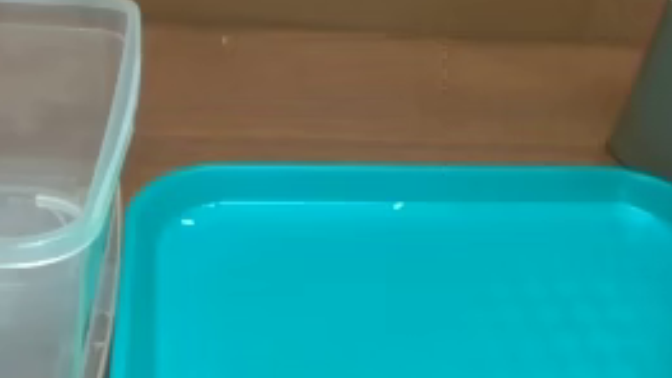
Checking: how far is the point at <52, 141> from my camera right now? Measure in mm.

Estimated at 384 mm.

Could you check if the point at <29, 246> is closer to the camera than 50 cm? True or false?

True

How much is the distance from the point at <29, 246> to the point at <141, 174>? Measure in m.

approx 0.221 m

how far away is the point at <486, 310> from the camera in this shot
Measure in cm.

The point at <486, 310> sits about 37.2 cm away.

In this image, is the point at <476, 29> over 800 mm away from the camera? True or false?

False

